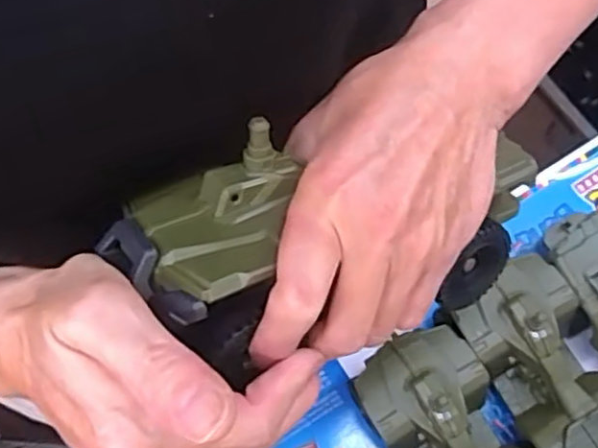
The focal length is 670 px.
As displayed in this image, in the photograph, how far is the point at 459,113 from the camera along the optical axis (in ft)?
0.80

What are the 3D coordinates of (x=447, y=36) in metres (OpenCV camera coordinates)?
(0.055, -0.067, 0.244)

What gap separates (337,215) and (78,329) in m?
0.09

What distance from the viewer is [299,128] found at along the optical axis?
27.0 cm

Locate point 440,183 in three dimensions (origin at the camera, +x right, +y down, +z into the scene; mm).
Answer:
(52, -14, 239)

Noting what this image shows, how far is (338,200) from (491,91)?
75 millimetres

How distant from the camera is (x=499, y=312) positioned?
0.43m

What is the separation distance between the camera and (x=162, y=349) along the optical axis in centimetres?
19.8

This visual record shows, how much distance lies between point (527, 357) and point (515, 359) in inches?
0.45

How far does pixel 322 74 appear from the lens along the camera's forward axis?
250 mm

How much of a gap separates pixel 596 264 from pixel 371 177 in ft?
0.92

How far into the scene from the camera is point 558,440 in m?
0.40

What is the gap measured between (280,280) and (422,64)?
0.09 meters

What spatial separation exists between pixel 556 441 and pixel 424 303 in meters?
0.21

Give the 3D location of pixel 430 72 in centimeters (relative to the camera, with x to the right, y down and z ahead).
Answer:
(4.8, -5.4, 24.1)

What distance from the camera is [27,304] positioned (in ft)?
0.78

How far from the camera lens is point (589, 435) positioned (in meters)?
0.42

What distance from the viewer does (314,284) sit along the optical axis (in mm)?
213
